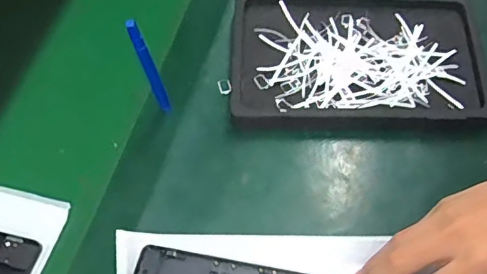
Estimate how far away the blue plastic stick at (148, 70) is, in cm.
40.6
